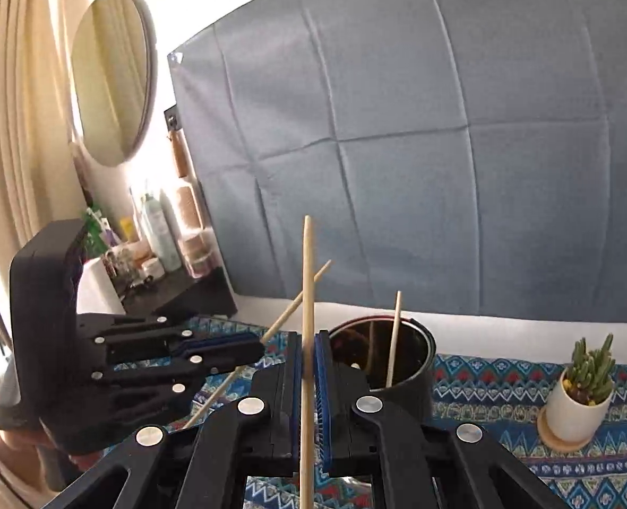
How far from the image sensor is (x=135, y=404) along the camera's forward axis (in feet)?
0.460

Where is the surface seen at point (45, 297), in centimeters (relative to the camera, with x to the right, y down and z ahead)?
(-11.3, 1.8, 10.3)

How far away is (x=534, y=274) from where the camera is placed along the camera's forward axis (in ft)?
1.362

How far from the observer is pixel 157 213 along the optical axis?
81.8cm

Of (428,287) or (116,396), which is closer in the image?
(116,396)

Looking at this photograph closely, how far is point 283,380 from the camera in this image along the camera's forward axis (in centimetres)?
9.3

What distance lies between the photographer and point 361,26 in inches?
15.59

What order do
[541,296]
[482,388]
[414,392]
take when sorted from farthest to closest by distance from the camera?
[541,296]
[482,388]
[414,392]

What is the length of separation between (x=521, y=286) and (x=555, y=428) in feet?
0.781

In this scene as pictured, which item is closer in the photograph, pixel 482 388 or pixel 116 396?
pixel 116 396

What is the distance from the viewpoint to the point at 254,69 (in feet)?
1.701

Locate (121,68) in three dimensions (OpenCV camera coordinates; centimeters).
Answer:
(-52.6, -52.4, 68.5)

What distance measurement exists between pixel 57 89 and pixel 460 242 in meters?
1.421

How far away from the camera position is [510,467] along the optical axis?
5.1 cm

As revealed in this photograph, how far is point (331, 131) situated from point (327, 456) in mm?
499

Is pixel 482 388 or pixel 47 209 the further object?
pixel 47 209

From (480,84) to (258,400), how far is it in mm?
451

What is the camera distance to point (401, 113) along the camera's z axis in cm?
43.0

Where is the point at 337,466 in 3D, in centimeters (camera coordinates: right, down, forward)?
(0.6, 4.9, 6.5)

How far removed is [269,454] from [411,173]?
45.7 cm

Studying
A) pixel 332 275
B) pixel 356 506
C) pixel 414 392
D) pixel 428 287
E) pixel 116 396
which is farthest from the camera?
pixel 332 275

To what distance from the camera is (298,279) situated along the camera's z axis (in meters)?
0.677

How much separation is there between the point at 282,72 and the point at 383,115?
194 mm
